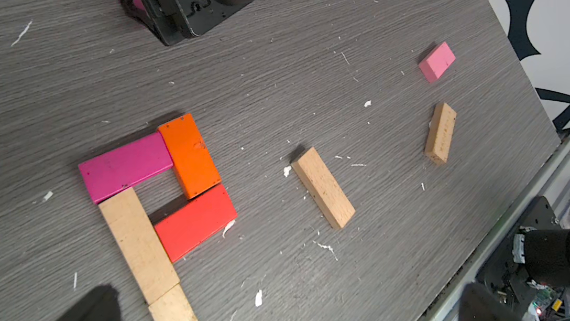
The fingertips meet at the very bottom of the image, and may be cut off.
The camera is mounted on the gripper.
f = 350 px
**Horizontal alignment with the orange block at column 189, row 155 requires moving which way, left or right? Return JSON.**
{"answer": "left"}

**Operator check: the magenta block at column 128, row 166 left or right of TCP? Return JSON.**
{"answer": "left"}

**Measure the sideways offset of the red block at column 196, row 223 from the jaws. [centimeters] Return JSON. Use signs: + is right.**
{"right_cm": -6.6}

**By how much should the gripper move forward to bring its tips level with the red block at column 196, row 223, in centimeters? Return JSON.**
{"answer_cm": 14.4}

